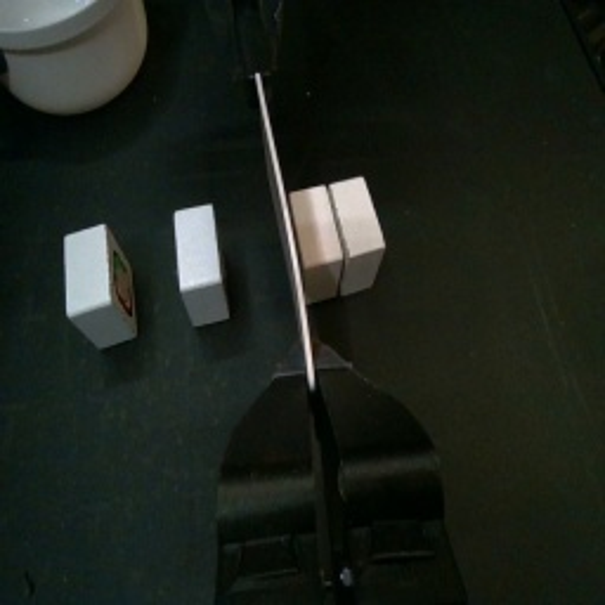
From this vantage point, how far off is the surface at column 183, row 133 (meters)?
about 0.218 m
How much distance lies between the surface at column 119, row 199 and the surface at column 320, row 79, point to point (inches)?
about 5.3 in
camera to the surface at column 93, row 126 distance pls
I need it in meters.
about 0.217 m
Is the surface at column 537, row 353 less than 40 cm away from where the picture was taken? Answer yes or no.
yes
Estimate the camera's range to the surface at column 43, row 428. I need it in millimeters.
about 166 mm
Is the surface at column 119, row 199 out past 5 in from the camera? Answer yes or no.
yes
